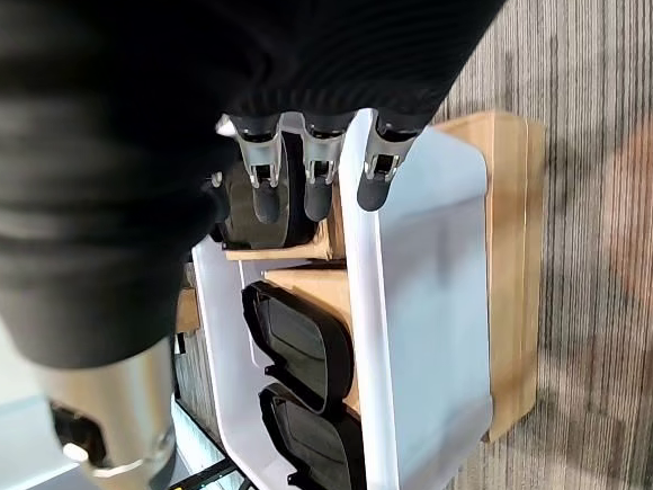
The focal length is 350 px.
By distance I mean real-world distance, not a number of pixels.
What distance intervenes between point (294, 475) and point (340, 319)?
11.25 inches

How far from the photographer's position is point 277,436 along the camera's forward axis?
57.1cm

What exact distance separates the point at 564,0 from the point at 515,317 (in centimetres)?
43.0

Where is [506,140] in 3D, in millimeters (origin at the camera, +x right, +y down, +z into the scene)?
(224, -130, 479)

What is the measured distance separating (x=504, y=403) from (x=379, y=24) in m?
0.635

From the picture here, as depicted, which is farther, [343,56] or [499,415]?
[499,415]

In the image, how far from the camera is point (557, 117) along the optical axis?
53.9cm

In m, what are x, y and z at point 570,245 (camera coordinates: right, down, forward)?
(0.360, 0.002, 0.562)

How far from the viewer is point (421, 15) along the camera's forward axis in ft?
0.214

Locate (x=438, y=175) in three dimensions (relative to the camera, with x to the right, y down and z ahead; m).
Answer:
(0.117, -0.073, 0.392)

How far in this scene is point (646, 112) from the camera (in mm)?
468

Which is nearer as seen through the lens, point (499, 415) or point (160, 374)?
point (160, 374)

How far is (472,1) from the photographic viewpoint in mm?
66

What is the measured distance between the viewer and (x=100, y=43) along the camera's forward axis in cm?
4.8

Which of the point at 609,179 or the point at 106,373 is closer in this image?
the point at 106,373

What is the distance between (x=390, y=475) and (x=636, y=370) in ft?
1.373

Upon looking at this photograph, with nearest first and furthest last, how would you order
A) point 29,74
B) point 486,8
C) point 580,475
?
point 29,74
point 486,8
point 580,475

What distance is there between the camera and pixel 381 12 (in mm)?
64

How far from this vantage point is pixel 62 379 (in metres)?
0.069

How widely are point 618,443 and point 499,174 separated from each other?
45.0 cm

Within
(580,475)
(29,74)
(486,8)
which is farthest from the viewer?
(580,475)

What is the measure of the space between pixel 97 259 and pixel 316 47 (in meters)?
0.054

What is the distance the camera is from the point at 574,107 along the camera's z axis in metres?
0.522
